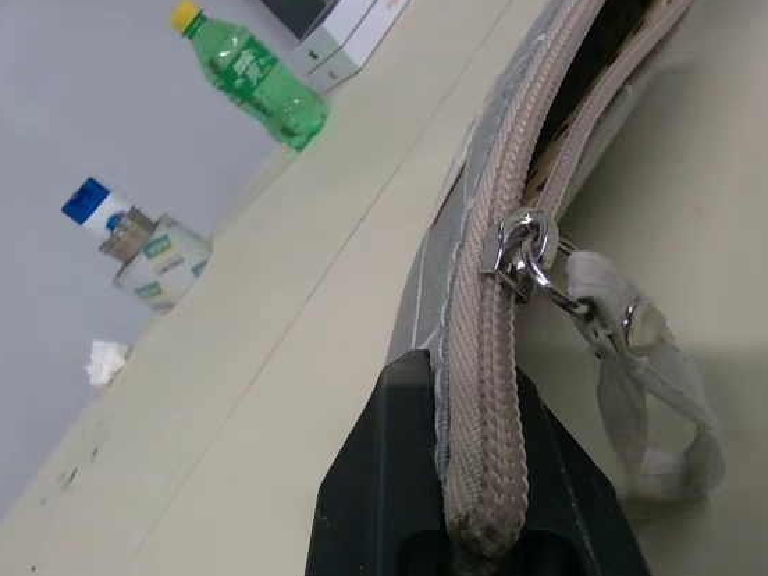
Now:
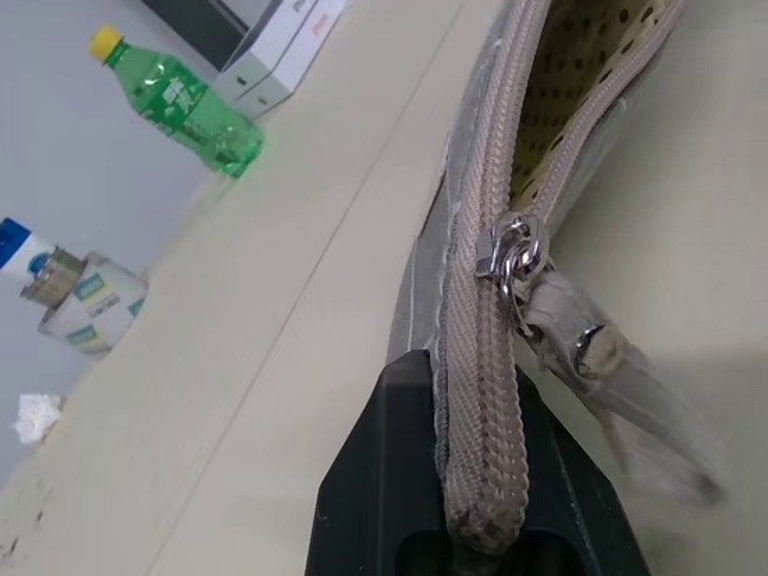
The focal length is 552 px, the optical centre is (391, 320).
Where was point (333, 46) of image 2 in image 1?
[405, 22]
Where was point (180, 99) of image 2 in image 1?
[249, 71]
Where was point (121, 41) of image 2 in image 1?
[200, 13]
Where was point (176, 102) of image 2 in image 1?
[245, 74]
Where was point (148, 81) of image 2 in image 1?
[221, 53]
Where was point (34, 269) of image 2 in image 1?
[110, 226]
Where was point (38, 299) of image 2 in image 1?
[113, 255]
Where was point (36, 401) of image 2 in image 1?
[107, 348]
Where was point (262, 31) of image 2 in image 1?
[336, 5]
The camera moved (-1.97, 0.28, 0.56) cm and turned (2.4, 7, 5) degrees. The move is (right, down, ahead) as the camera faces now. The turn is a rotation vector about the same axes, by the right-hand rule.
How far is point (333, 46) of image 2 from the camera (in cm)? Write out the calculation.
Match in image 1: (405, 22)
Lens distortion: small
With the camera's turn undone = (405, 22) rotated by (-2.4, -7, -5) degrees = (313, 52)
Disparity in x = 313 - 333 = -20 px
Pixels from centre = 313 - 391 = -78 px
Depth = (focal length * move right - pixels from centre * move ahead) / disparity = (552 * (-1.97) - (-78) * 0.56) / (-20) = (-1087.44 - (-43.68)) / (-20) = -1043.76 / (-20) = 52.2 cm
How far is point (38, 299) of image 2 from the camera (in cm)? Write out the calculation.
Match in image 1: (113, 255)
Lens distortion: small
With the camera's turn undone = (113, 255) rotated by (-2.4, -7, -5) degrees = (20, 304)
Disparity in x = 20 - 38 = -18 px
Pixels from centre = 20 - 391 = -371 px
Depth = (focal length * move right - pixels from centre * move ahead) / disparity = (552 * (-1.97) - (-371) * 0.56) / (-18) = (-1087.44 - (-207.76)) / (-18) = -879.68 / (-18) = 48.9 cm
